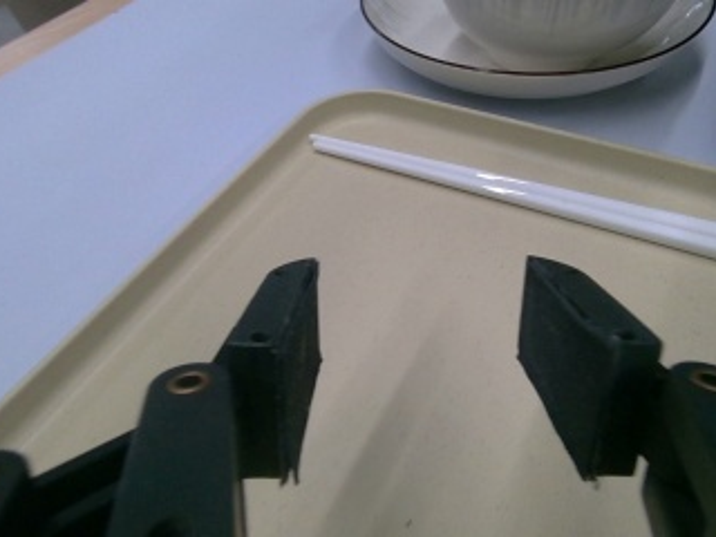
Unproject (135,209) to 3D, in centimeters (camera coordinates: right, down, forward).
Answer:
(-10.1, -2.7, 22.2)

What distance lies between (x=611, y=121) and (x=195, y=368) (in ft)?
0.73

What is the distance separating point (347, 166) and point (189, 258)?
80mm

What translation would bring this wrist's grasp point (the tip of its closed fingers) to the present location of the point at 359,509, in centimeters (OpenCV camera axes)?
(-1.2, 5.8, 2.0)

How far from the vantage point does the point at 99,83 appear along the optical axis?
0.30m

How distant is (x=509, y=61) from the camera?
8.63 inches

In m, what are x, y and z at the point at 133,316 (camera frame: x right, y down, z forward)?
(-0.082, 0.018, 0.179)

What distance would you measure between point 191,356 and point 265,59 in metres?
0.20

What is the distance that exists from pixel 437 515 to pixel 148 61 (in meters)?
0.30

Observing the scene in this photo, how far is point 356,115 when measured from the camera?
241mm

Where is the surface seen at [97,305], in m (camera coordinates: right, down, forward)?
(-0.101, 0.014, 0.190)

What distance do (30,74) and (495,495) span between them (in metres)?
0.36

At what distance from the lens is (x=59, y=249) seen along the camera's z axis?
0.693ft

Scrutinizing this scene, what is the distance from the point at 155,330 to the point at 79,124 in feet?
0.53

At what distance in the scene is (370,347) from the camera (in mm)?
163

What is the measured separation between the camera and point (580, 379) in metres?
0.08

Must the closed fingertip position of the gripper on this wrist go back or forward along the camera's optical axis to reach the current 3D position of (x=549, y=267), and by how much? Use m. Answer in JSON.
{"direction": "back", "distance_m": 0.018}

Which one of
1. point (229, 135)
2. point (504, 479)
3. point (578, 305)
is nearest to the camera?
point (578, 305)

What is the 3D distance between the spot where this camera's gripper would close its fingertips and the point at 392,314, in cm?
5.7

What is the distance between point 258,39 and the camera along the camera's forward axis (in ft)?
1.01

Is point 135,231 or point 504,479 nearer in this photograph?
point 504,479

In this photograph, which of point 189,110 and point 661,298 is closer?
point 661,298

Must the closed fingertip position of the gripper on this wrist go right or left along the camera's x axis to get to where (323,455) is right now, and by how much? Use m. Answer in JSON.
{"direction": "left", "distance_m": 0.023}

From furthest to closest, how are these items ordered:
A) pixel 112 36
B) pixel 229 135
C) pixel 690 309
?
1. pixel 112 36
2. pixel 229 135
3. pixel 690 309

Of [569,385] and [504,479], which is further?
[504,479]

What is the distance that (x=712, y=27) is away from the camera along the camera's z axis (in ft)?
0.85

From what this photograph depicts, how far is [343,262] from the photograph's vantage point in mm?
187
